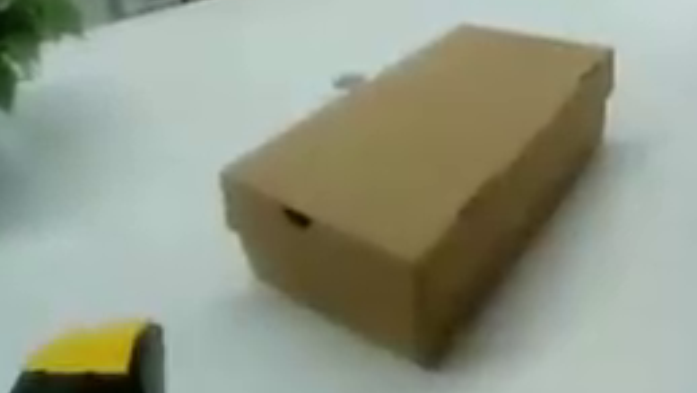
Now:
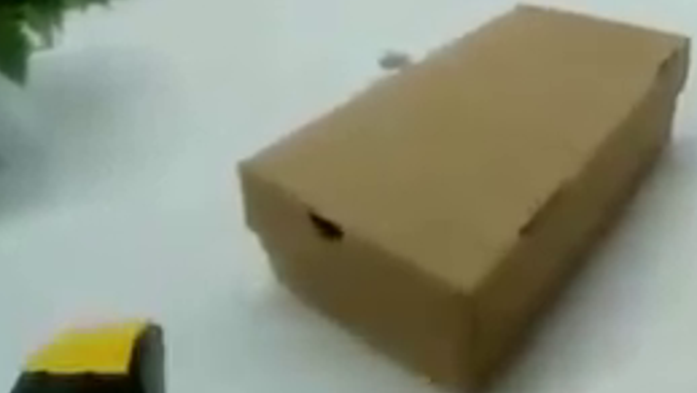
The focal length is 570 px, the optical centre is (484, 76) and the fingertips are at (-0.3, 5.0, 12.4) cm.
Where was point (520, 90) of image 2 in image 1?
[460, 100]
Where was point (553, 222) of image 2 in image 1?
[489, 207]
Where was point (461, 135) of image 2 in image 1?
[409, 140]
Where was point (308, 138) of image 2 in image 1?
[278, 148]
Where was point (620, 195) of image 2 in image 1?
[555, 187]
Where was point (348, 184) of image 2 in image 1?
[314, 183]
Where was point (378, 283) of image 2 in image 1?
[343, 265]
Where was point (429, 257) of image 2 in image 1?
[385, 236]
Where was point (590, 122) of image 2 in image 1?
[520, 124]
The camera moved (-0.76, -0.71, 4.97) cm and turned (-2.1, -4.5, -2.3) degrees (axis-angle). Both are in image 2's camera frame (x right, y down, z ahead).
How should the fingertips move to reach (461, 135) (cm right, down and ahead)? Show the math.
Match in image 1: (409, 140)
Lens distortion: small
Corrected for the turn = (409, 140) rotated by (2.1, 4.5, 2.3) degrees = (452, 116)
Disparity in y = 116 - 135 = -19 px
Pixels from centre = 116 - 76 = 40 px
Depth = (focal length * move down - pixels from centre * move ahead) / disparity = (570 * (-0.71) - 40 * 4.97) / (-19) = (-404.7 - 198.8) / (-19) = -603.5 / (-19) = 31.8 cm
Right of the camera = (x - centre x) * depth / focal length = (461 - 484) * 31.8 / 570 = -1.3 cm
Down from the camera = (y - centre y) * depth / focal length = (135 - 76) * 31.8 / 570 = 3.3 cm
From the fingertips = (right, down, depth) - fingertips = (-1.3, 3.3, 31.8) - (-0.3, 5.0, 12.4) = (-1.0, -1.7, 19.4) cm
Is that point where the fingertips would close? no
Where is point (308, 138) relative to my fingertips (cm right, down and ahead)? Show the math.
Match in image 1: (278, 148)
Lens distortion: small
Corrected for the turn = (278, 148) rotated by (2.1, 4.5, 2.3) degrees = (326, 118)
Disparity in y = 118 - 138 = -20 px
Pixels from centre = 118 - 76 = 42 px
Depth = (focal length * move down - pixels from centre * move ahead) / disparity = (570 * (-0.71) - 42 * 4.97) / (-20) = (-404.7 - 208.74) / (-20) = -613.44 / (-20) = 30.7 cm
Right of the camera ≈ -9.9 cm
Down from the camera ≈ 3.5 cm
From the fingertips = (right, down, depth) - fingertips = (-9.9, 3.5, 30.7) - (-0.3, 5.0, 12.4) = (-9.6, -1.5, 18.3) cm
Is that point where the fingertips would close? no
